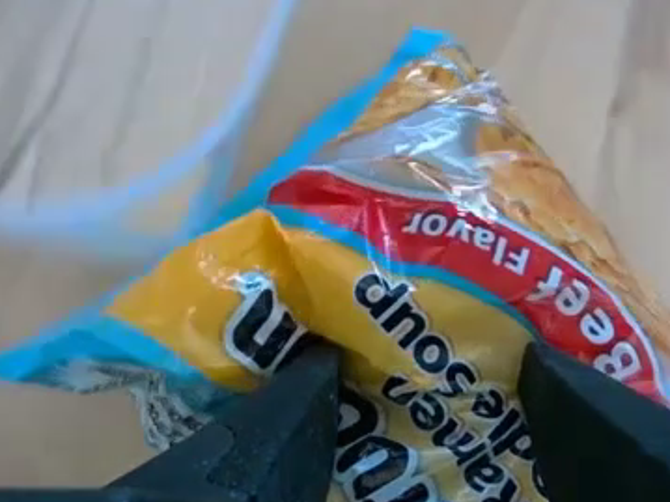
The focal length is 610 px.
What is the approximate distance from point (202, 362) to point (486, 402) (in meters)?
0.047

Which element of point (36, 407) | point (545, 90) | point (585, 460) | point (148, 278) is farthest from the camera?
point (545, 90)

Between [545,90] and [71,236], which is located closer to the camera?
[71,236]

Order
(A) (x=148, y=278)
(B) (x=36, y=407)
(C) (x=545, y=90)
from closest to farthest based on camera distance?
(A) (x=148, y=278) < (B) (x=36, y=407) < (C) (x=545, y=90)

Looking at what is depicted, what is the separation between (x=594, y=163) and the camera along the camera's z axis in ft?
0.534

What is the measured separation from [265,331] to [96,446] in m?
0.057

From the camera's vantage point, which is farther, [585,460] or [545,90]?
[545,90]

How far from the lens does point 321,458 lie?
87 mm

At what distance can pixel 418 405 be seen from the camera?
99 mm

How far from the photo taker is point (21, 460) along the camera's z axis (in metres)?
0.125

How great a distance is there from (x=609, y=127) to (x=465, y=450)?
0.360 feet

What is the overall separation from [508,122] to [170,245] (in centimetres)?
7.8

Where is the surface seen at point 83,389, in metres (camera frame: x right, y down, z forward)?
(-0.043, 0.023, 0.105)

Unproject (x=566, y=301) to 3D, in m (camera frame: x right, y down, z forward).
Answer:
(0.040, 0.009, 0.102)

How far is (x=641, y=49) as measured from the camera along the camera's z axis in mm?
173

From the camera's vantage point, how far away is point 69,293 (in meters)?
0.132

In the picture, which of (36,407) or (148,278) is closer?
(148,278)

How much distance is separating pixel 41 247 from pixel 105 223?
0.045 ft

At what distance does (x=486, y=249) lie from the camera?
0.333 ft

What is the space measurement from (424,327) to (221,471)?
0.150ft

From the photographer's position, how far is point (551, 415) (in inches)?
3.51

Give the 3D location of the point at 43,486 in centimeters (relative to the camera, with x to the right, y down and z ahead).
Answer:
(-5.9, 4.8, 12.4)

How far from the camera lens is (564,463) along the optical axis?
85mm
